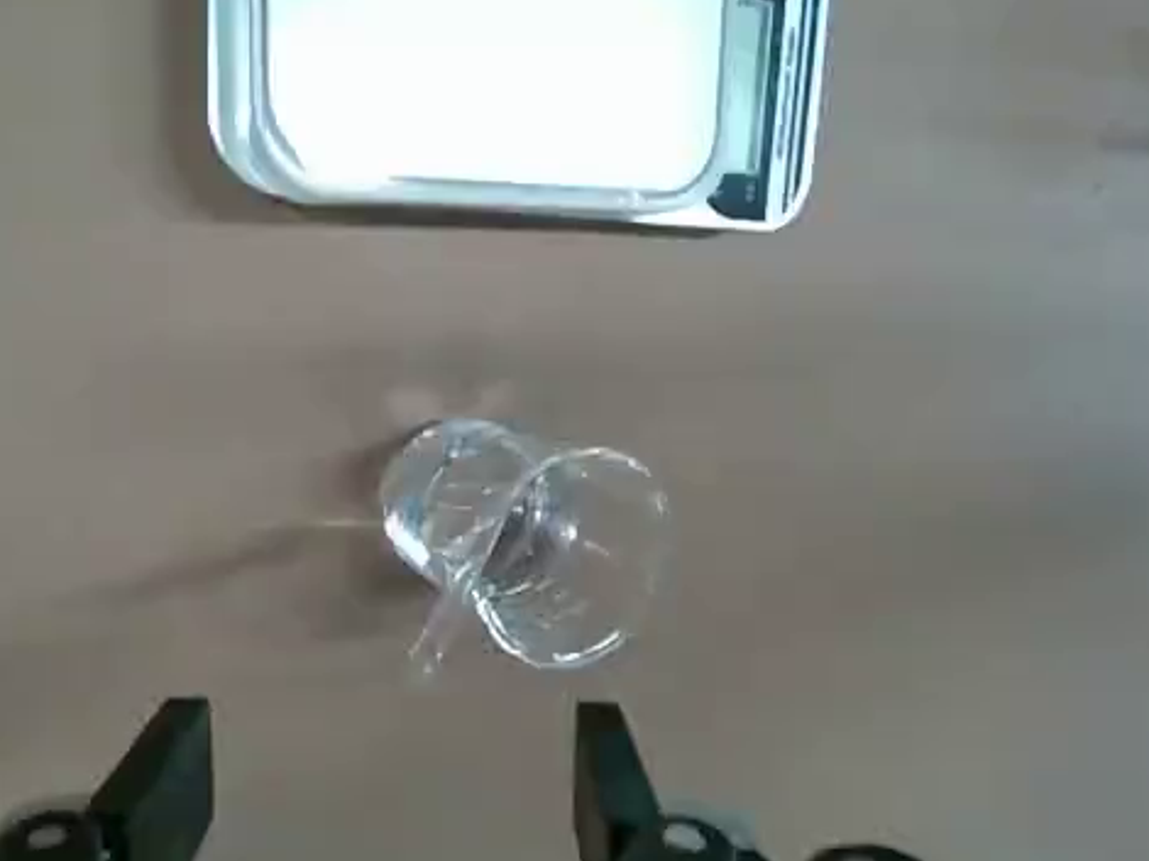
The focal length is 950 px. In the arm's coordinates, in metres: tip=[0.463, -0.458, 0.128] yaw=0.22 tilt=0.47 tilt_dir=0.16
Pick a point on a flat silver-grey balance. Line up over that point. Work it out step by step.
Flat silver-grey balance: at (490, 15)
Going straight down, the gripper lands at: (217, 547)
Offset right in the image ≈ 0.069 m
Offset up in the image ≈ 0.142 m
Image right, in the arm's axes = (cos(yaw), sin(yaw)) = (cos(0.22), sin(0.22)) = (0.976, 0.218)
Image up, in the arm's axes = (-sin(yaw), cos(yaw)) = (-0.218, 0.976)
Move = offset right * image right + offset up * image up = 0.069 * (0.976, 0.218) + 0.142 * (-0.218, 0.976) = (0.036, 0.154) m
New position = tip + move = (0.463, -0.458) + (0.036, 0.154) = (0.499, -0.304) m
Distance to move = sqrt(0.036^2 + 0.154^2) = 0.158 m
Lined up already (within 0.02 m)? 0.158 >= 0.02, so no
